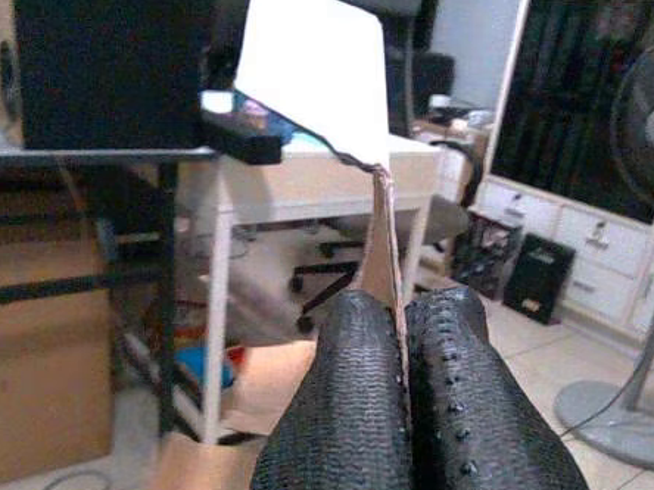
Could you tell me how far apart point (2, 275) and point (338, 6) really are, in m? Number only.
1.004
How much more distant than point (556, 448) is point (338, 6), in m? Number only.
0.069
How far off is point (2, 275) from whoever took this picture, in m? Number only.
0.979
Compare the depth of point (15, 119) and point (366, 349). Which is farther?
point (15, 119)
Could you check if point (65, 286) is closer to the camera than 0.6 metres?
no
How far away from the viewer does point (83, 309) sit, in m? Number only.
1.079
